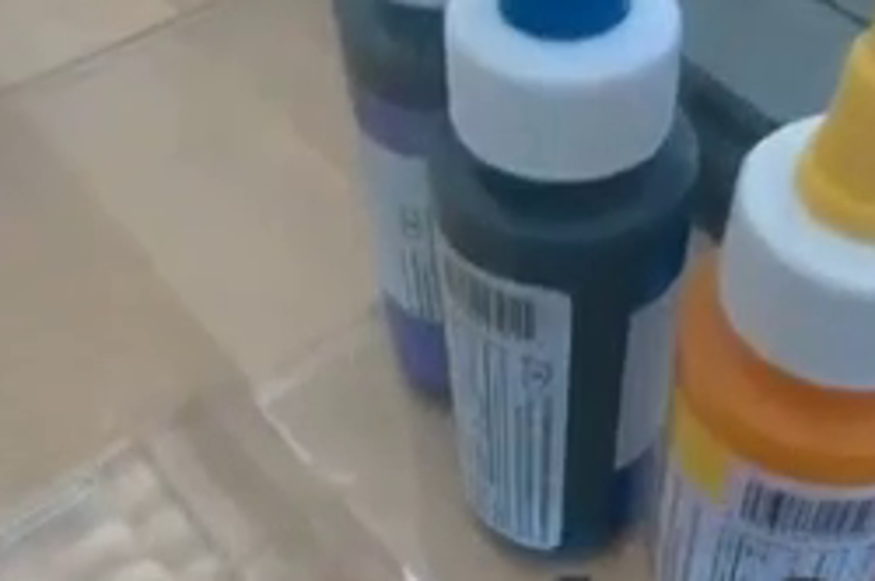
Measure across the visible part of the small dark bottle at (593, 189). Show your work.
Real span ~ 3.2 cm
Edge pixels: (435, 189), (691, 189)
Span in the image = 691 - 435 = 256 px
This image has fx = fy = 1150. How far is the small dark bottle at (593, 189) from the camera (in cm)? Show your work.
Depth = focal length * real span / span in the image = 1150 * 3.2 / 256 = 14.4 cm
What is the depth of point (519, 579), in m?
0.200
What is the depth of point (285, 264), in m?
0.242
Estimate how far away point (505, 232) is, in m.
0.143
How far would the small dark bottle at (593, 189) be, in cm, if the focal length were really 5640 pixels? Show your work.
Depth = focal length * real span / span in the image = 5640 * 3.2 / 256 = 70.5 cm
